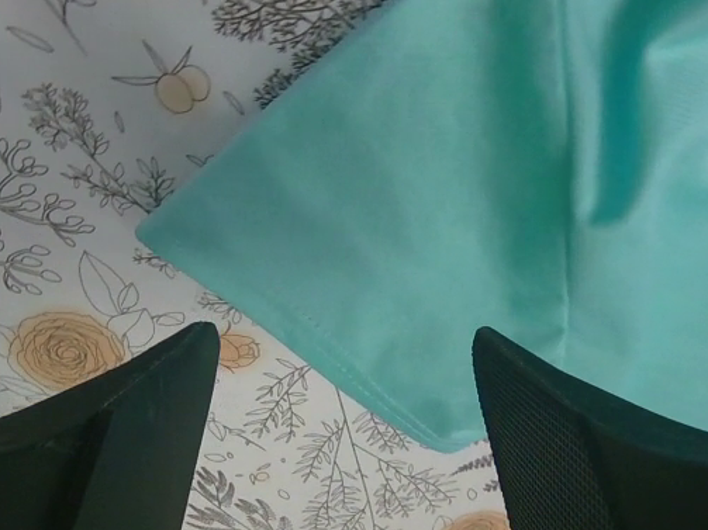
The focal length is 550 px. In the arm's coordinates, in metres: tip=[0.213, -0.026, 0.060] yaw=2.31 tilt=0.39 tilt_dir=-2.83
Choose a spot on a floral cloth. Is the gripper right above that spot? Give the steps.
Floral cloth: at (85, 66)
Where the gripper would land: (322, 269)
Gap right in the image ≈ -0.061 m
Gap up in the image ≈ 0.065 m
Image right, in the arm's axes = (cos(yaw), sin(yaw)) = (cos(2.31), sin(2.31)) = (-0.674, 0.739)
Image up, in the arm's axes = (-sin(yaw), cos(yaw)) = (-0.739, -0.674)
Move = gap right × image right + gap up × image up = -0.061 × (-0.674, 0.739) + 0.065 × (-0.739, -0.674) = (-0.007, -0.089) m
Target = tip + move = (0.213, -0.026) + (-0.007, -0.089) = (0.206, -0.115) m
Distance to move = √((-0.007)² + (-0.089)²) = 0.089 m
Lined up (within 0.02 m)? 0.089 ≥ 0.02, so no
